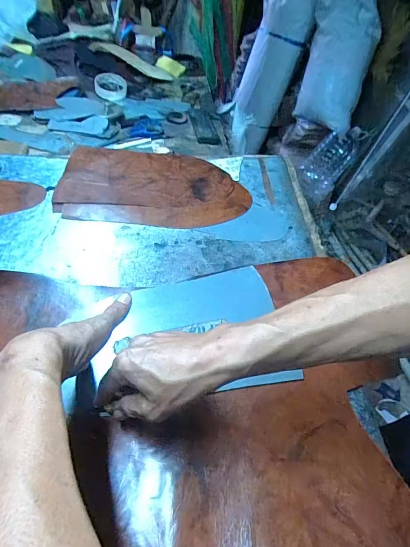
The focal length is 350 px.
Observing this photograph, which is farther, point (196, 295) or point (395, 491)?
point (196, 295)

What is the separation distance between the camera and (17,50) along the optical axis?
1.004m

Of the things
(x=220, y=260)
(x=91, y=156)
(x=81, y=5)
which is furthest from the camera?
(x=81, y=5)

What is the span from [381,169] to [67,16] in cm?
153.5

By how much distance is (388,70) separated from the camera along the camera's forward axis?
1940 mm

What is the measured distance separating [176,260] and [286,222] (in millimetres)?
207

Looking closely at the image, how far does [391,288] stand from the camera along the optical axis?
0.266 meters

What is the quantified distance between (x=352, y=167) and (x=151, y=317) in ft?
5.691

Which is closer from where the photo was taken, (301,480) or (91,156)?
(301,480)

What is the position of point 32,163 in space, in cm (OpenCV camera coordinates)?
(-32.6, -20.7, 65.6)

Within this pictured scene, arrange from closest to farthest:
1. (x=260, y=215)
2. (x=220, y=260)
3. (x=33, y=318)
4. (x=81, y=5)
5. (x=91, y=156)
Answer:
(x=33, y=318)
(x=220, y=260)
(x=260, y=215)
(x=91, y=156)
(x=81, y=5)

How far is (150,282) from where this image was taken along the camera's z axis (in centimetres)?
50.0

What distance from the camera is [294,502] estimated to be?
0.332 metres

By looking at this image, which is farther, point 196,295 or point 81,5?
point 81,5

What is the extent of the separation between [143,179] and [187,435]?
0.454 m

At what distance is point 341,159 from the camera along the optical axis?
183.6 cm

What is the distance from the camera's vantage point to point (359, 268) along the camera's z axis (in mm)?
1733

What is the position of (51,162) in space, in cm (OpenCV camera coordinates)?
(-29.1, -21.0, 66.0)

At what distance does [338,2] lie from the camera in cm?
171.6

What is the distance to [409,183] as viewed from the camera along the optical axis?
1790 millimetres

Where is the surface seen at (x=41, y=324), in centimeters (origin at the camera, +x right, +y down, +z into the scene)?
(-20.8, 6.4, 44.2)

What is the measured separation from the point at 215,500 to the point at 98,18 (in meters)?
1.425

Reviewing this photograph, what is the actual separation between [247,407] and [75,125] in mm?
708
